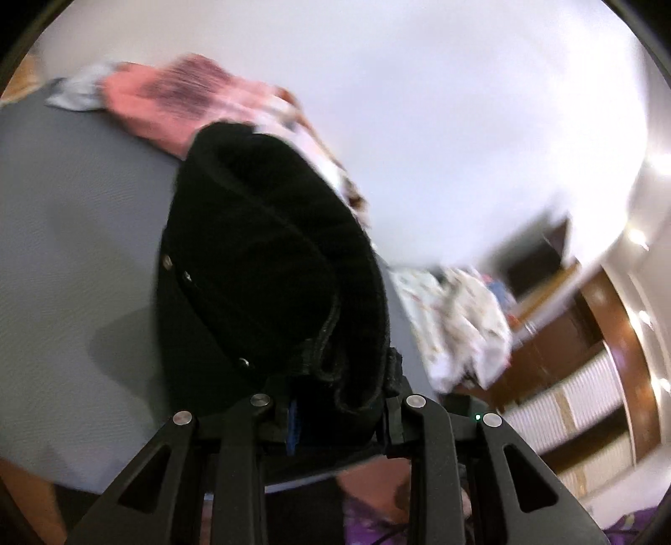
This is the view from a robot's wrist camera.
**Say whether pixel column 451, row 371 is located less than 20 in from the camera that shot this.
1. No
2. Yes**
1.

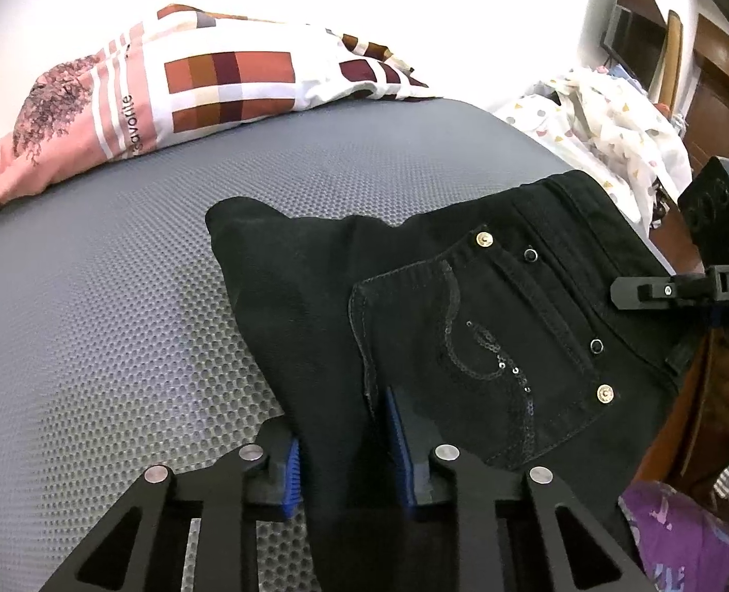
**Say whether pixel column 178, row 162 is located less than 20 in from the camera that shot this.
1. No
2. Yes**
2.

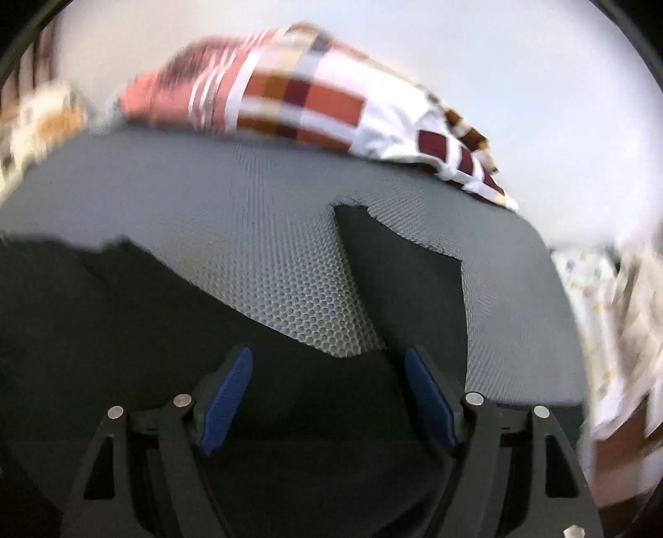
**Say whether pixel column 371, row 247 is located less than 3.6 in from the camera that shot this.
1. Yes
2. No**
2.

